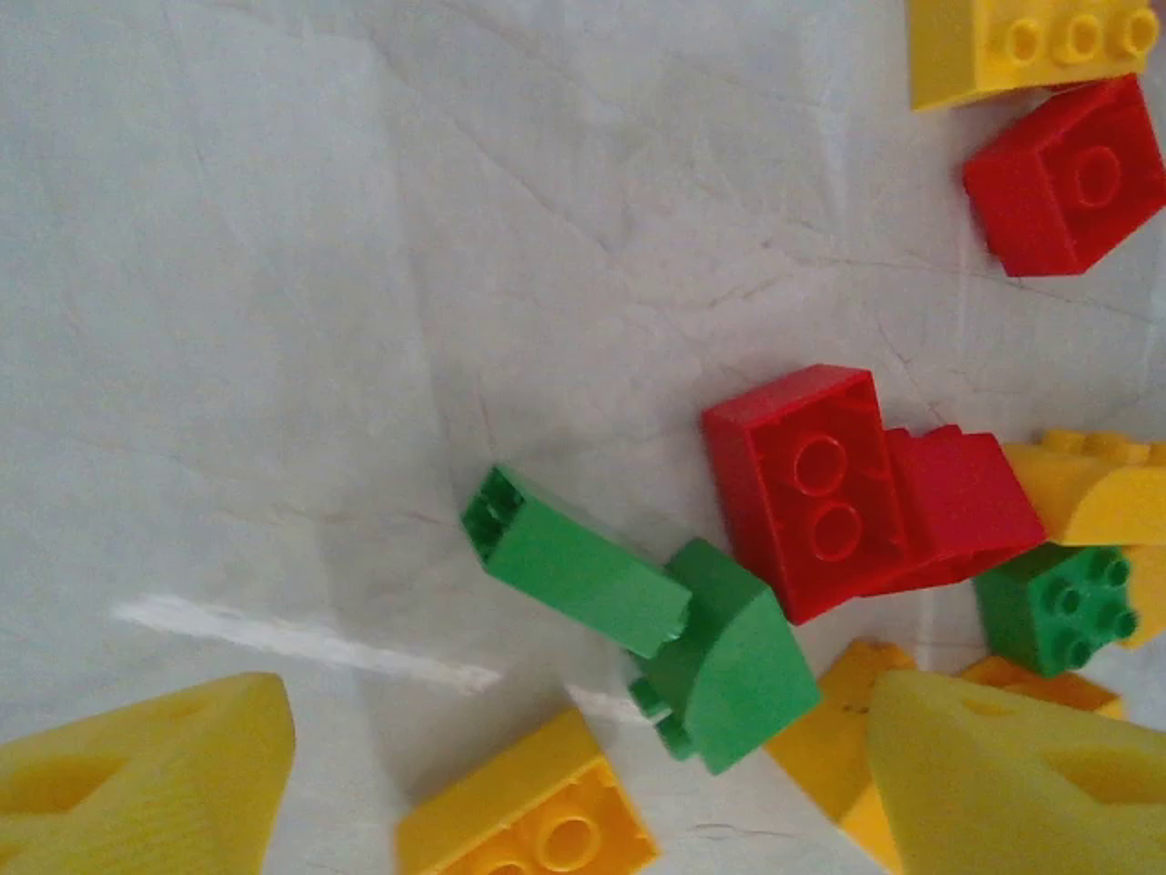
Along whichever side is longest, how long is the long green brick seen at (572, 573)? About 50 millimetres
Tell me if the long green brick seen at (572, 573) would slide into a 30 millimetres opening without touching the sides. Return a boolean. True
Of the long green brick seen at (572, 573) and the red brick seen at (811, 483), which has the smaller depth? The long green brick
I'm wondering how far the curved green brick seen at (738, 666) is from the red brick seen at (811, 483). About 41 millimetres
